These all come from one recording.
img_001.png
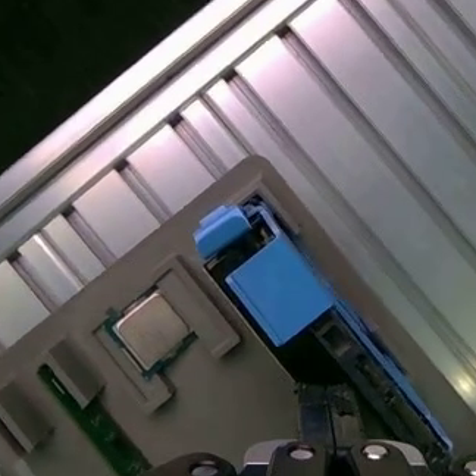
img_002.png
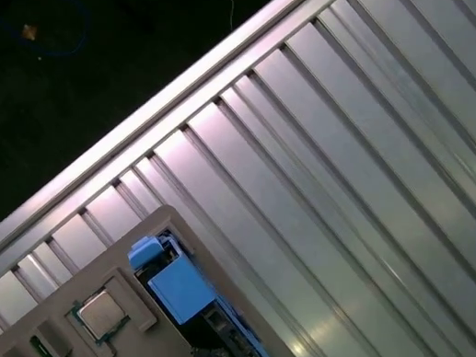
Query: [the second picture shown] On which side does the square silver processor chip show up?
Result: Left.
